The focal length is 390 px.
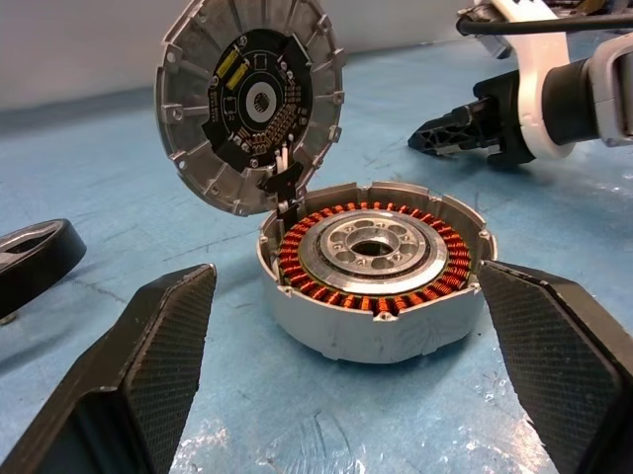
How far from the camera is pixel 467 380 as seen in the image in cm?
14.1

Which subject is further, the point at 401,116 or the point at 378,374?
the point at 401,116

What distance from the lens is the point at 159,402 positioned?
6.9 centimetres

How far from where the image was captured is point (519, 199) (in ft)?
0.831

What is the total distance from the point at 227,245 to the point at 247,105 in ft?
0.278

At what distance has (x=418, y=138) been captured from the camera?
316 millimetres

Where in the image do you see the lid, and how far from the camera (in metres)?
[249,102], 0.156 metres

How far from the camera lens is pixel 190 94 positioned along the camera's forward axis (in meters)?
0.134

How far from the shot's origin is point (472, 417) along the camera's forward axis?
128mm

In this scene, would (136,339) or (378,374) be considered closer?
(136,339)

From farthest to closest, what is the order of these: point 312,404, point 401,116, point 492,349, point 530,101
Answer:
point 401,116
point 530,101
point 492,349
point 312,404

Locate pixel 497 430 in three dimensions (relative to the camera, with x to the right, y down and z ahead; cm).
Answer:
(6.0, 6.2, 12.5)

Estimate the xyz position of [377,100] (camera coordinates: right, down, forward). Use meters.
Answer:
(0.077, -0.173, 0.472)

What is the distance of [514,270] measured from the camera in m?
0.087

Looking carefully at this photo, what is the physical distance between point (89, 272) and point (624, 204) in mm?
325

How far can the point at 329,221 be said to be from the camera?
179 mm

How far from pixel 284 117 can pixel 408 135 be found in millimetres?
222

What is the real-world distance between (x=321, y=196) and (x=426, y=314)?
0.088 m
